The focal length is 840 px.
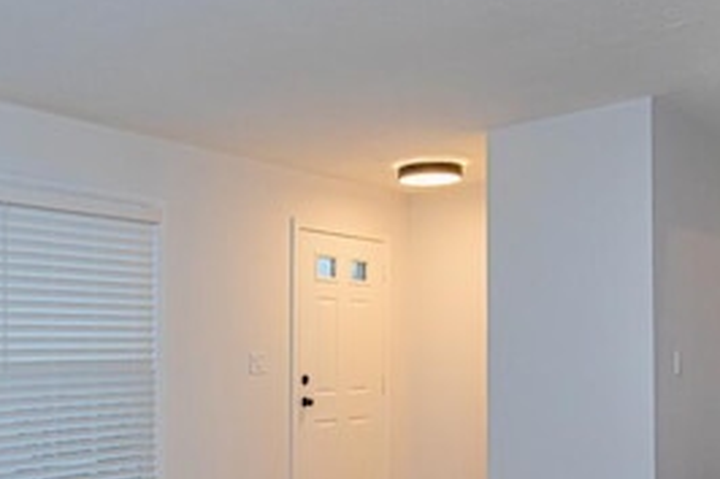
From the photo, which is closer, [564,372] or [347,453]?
[564,372]

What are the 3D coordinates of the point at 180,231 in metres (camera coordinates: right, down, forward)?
(-1.03, -0.03, 4.81)

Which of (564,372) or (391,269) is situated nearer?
(564,372)

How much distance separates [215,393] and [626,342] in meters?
2.34

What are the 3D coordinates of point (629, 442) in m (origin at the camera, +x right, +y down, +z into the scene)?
(1.30, 0.99, 4.02)

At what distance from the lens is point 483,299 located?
596 centimetres

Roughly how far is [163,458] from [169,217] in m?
1.35

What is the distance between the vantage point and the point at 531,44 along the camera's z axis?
11.1 feet

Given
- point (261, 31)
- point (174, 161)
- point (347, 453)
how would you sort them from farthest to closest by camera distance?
point (347, 453)
point (174, 161)
point (261, 31)

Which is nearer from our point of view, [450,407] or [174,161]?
[174,161]

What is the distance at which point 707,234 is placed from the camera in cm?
477

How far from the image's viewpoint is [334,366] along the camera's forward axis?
5.72m

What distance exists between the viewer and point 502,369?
4518 millimetres

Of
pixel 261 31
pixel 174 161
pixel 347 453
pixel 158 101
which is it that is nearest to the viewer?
pixel 261 31

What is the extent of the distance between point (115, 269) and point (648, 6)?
2857mm

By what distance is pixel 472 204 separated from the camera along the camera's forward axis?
6086mm

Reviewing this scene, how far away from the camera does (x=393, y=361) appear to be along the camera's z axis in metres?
6.21

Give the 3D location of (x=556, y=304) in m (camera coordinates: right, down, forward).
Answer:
(1.01, 0.35, 4.36)

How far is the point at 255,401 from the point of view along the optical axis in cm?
516

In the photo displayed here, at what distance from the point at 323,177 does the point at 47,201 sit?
203 centimetres

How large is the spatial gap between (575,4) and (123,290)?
271cm

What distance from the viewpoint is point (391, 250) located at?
20.5 ft

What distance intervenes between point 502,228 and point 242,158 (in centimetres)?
166
